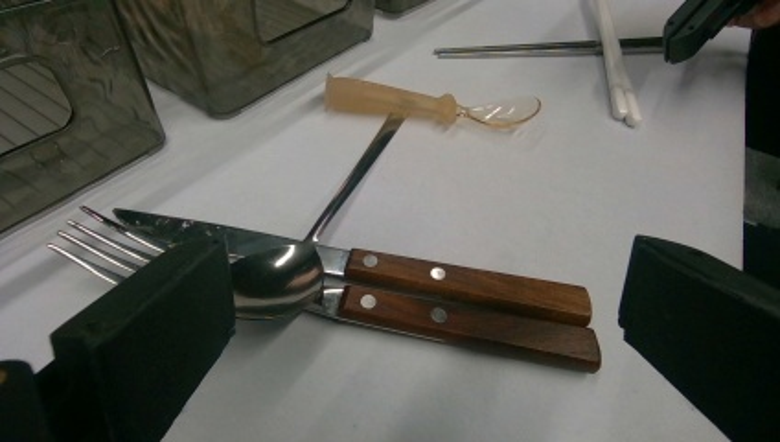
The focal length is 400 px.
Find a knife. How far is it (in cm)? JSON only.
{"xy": [545, 299], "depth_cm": 15.5}
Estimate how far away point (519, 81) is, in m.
0.29
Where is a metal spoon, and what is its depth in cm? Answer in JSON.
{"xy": [280, 273], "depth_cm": 13.7}
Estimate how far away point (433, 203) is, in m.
0.20
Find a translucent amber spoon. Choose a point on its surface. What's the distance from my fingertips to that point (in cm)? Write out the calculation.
Where the fingertips would meet: pixel (423, 247), depth ≈ 11.4 cm
Translucent amber spoon: pixel (355, 96), depth ≈ 23.5 cm
Forward = object depth - fingertip depth = 23.5 - 11.4 = 12.1 cm
Right of the fingertips ≈ -3.0 cm
Down from the fingertips ≈ -8.1 cm
Distance = sqrt(forward^2 + right^2 + down^2) = sqrt(12.1^2 + (-3.0)^2 + (-8.1)^2) = 14.9 cm
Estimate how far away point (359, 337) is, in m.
0.15
